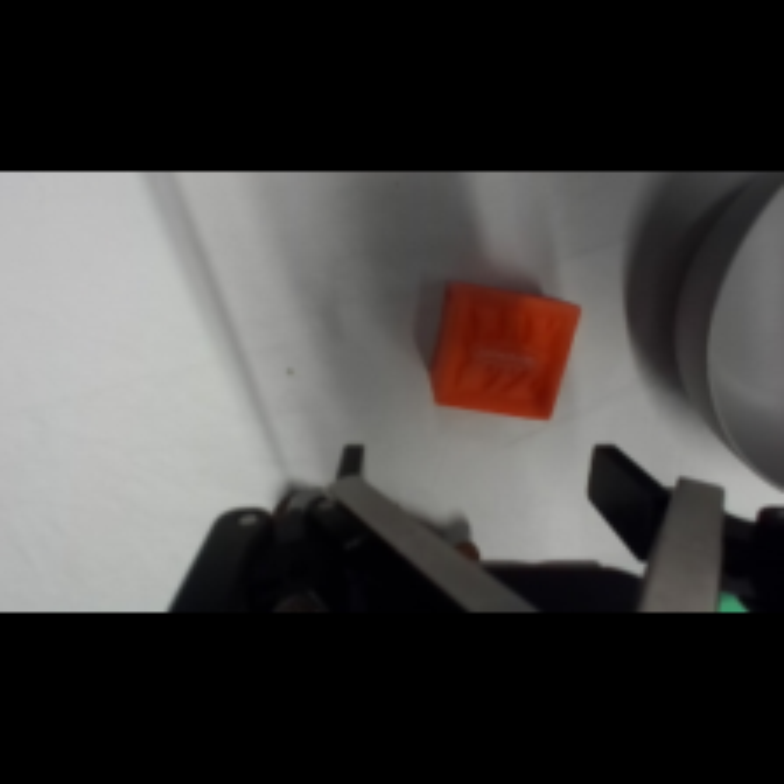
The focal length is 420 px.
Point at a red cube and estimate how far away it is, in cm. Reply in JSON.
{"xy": [505, 351], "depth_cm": 19.2}
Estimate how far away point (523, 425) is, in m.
0.25
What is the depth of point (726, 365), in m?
0.23
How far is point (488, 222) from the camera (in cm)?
22.2
